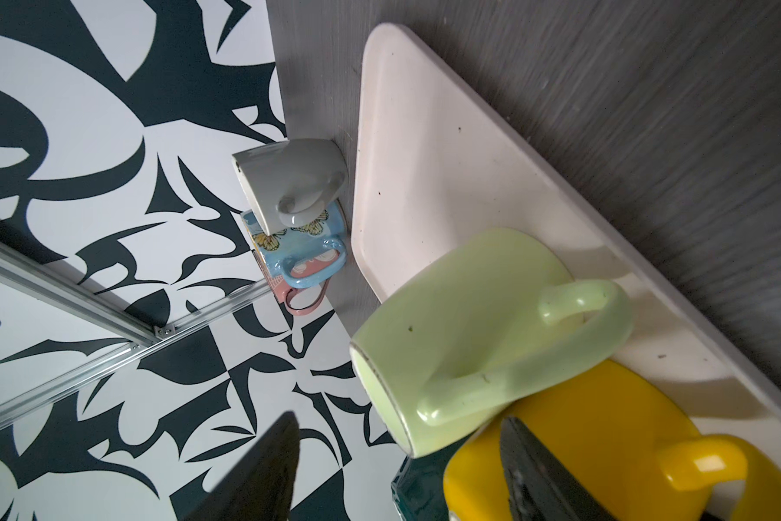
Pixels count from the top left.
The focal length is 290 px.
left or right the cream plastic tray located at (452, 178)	right
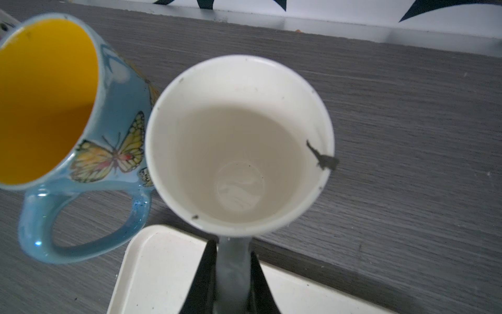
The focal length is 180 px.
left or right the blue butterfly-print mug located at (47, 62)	left
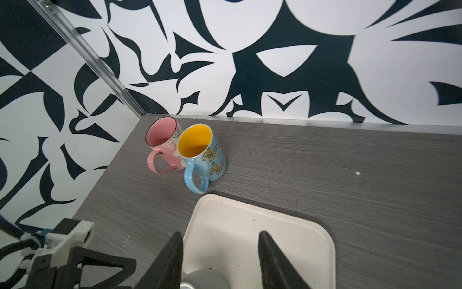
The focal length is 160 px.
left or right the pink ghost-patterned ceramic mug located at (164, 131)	left
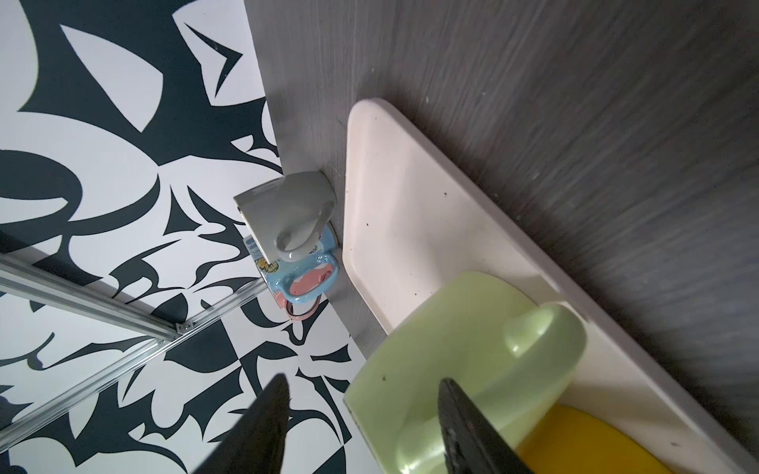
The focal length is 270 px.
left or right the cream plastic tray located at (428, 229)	right
